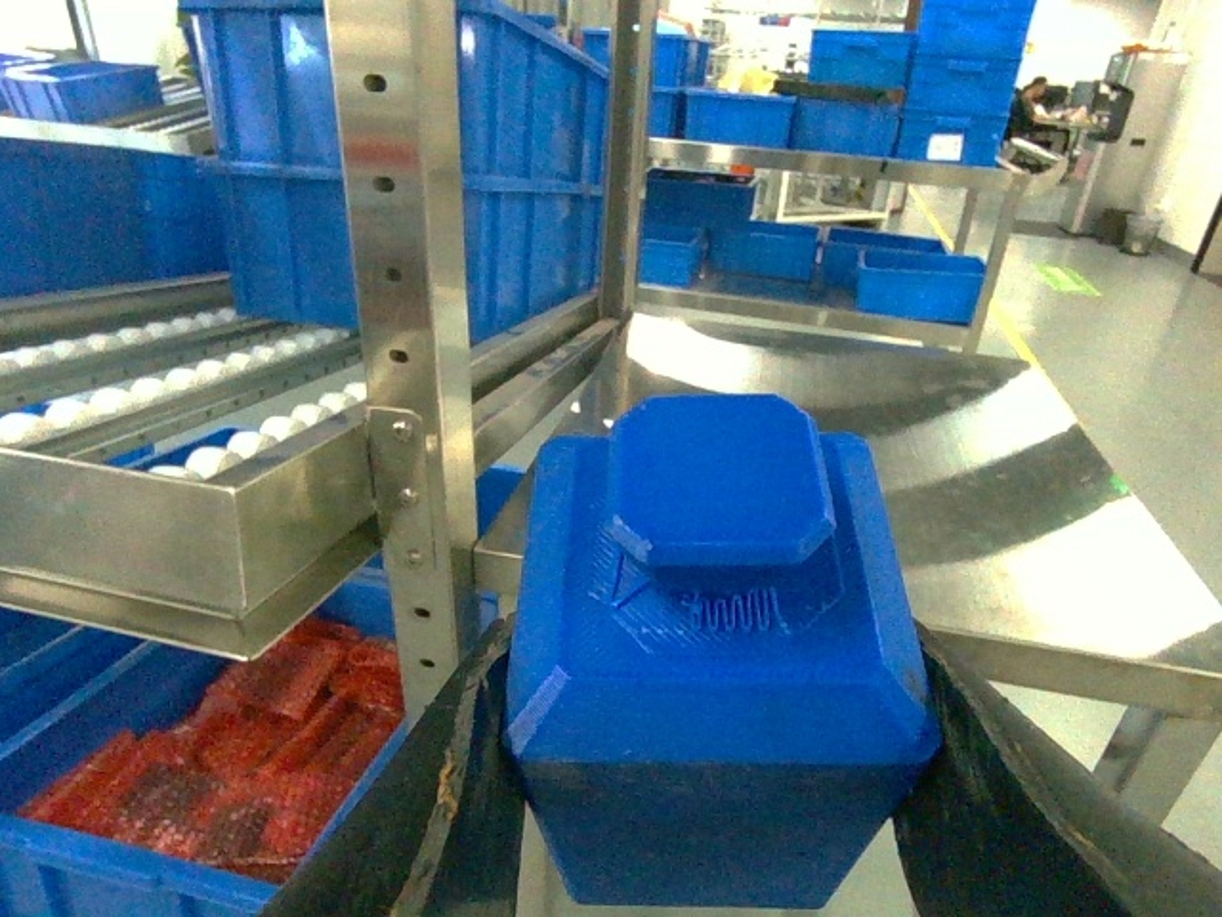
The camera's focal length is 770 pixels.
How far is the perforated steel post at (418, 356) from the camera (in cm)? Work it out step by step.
Physical span ≈ 6.3 cm
Opposite edges: (364, 359), (469, 354)
Span in pixels = √((469 − 364)² + (359 − 354)²) = 105 px
Depth = focal length × physical span ÷ span in pixels = 770 × 6.3 ÷ 105 = 46.2 cm
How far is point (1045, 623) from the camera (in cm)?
52.1
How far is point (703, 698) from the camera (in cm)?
7.3
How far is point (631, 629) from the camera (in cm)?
7.7
